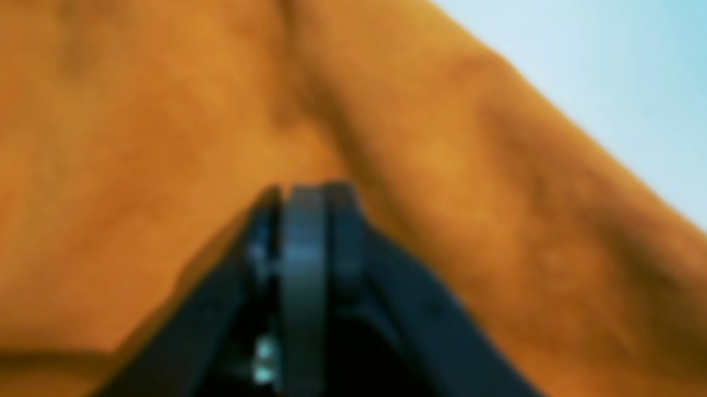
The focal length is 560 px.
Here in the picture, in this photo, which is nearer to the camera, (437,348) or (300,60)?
(437,348)

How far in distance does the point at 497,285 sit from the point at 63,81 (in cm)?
11.0

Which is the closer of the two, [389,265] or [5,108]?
[389,265]

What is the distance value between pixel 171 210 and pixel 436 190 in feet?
0.192

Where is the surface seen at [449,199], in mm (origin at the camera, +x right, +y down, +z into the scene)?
(20, 1, 124)

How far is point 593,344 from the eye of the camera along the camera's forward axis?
0.395 feet

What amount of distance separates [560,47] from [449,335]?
97mm

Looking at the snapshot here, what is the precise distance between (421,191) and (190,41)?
0.064 meters

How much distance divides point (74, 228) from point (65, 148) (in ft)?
0.065

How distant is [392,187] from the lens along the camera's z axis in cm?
12.3

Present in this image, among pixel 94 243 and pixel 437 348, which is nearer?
pixel 437 348

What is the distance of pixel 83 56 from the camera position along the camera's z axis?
0.131 meters

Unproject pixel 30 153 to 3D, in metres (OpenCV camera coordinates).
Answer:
(-0.074, -0.010, 0.125)

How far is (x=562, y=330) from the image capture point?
12.1cm

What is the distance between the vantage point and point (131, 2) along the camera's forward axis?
0.134 m

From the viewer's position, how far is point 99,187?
0.391 ft

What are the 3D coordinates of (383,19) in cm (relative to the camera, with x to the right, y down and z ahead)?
(0.7, -4.3, 14.2)

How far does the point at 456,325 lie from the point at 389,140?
0.188ft

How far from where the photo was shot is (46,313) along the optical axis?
0.110 m

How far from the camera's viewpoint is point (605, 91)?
143 millimetres

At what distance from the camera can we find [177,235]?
4.73 inches
